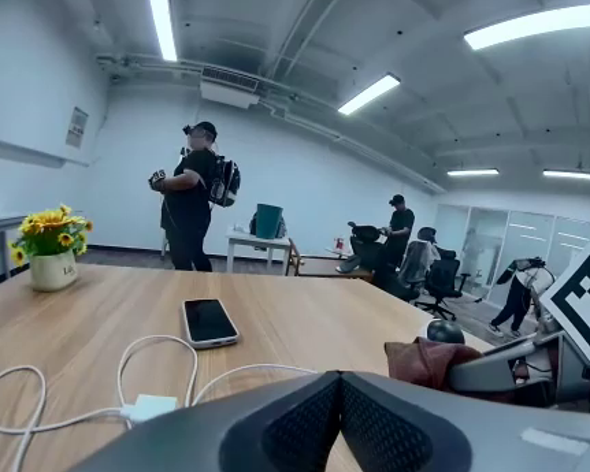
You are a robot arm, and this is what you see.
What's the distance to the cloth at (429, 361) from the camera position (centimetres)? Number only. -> 15.6
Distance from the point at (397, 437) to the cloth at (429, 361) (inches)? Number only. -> 6.1
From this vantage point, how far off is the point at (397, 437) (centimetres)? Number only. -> 4.8
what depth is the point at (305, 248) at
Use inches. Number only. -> 173.9
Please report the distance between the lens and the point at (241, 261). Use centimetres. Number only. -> 394.3
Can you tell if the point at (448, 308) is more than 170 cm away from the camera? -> yes
